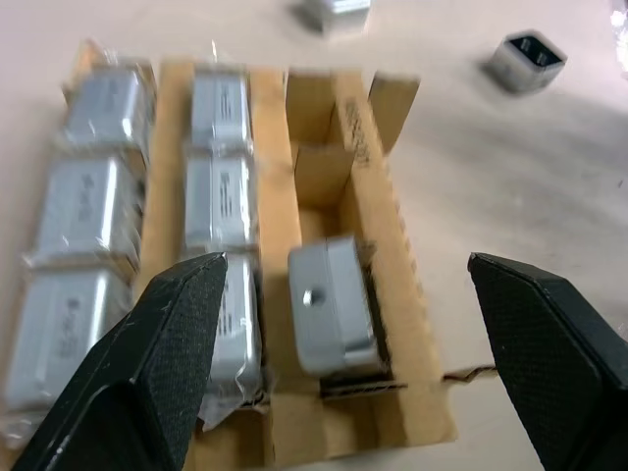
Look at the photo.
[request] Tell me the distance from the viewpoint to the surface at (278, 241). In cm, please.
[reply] 13.9 centimeters.
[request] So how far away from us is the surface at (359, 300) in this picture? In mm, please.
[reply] 122 millimeters.
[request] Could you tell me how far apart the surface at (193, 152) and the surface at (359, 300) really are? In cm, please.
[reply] 8.4 centimeters.
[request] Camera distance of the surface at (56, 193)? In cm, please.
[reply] 12.9 centimeters.
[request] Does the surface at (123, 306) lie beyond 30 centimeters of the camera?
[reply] No.
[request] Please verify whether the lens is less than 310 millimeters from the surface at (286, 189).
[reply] Yes.
